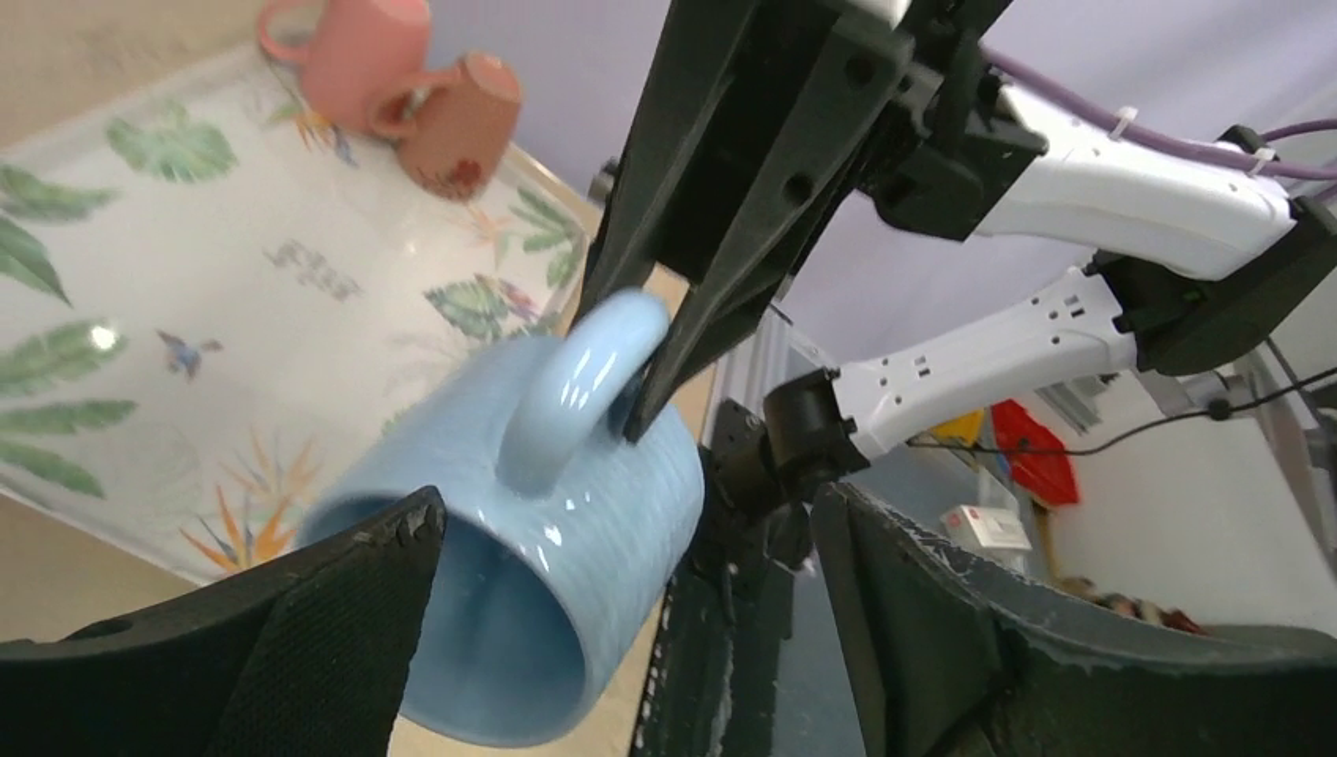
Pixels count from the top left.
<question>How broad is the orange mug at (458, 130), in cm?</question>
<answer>Approx. 12.1 cm.</answer>
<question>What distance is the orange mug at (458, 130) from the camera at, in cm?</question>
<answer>Approx. 53.6 cm.</answer>
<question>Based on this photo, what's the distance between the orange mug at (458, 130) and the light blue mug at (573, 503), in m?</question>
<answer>Approx. 0.465 m.</answer>
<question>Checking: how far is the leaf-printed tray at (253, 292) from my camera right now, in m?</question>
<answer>Approx. 0.426 m.</answer>
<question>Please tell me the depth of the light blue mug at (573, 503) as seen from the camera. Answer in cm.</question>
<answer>Approx. 16.2 cm.</answer>
